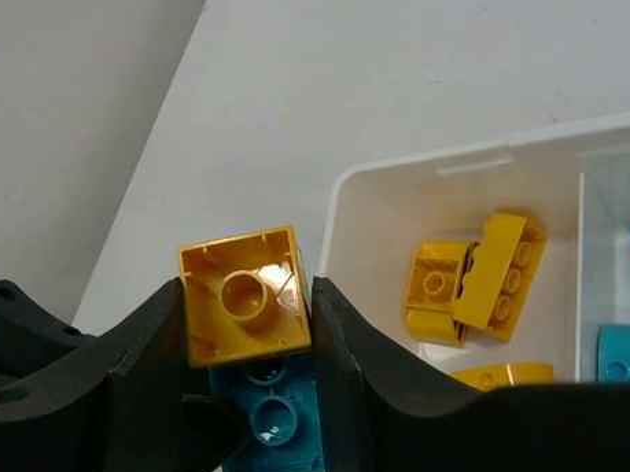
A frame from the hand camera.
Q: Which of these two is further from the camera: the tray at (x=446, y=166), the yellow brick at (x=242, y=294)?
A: tray
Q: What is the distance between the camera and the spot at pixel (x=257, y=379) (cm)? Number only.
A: 14.5
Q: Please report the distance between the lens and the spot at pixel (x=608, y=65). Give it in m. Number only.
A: 0.329
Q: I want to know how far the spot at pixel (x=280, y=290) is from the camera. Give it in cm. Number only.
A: 14.4
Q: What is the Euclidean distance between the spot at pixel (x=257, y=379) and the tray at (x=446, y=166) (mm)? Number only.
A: 172
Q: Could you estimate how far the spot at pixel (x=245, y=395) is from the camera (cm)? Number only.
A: 14.8
